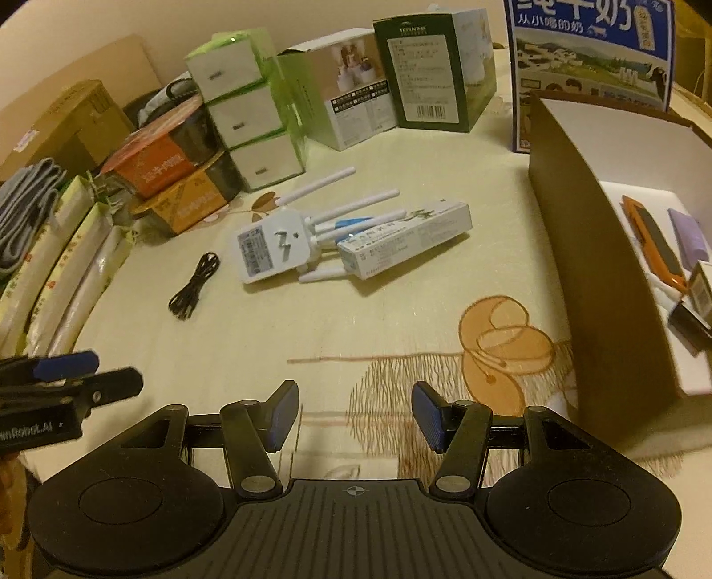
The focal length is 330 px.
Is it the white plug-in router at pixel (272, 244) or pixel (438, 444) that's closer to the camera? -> Out of the white plug-in router at pixel (272, 244) and pixel (438, 444), closest to the camera is pixel (438, 444).
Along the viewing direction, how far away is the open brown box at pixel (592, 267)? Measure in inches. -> The photo places the open brown box at pixel (592, 267) at a depth of 7.0 in.
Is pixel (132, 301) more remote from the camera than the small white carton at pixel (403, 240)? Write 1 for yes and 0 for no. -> 1
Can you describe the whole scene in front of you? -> I'm looking at a table with a pale cover that has a floral pattern, and my black gripper is at the bottom of the view. A white device with several antennas lies near the middle beside a slim white box, with a bundled black cable to its left. Cartons and packages line the back and left, and an open brown box holding a few items stands on the right.
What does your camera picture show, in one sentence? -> It shows a cluttered table with a white antenna-covered device, a black cable, various packages and an open brown box, seen from above my gripper.
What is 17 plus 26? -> 17 plus 26 is 43.
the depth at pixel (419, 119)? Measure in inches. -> From the viewpoint of this photo, pixel (419, 119) is 19.0 in away.
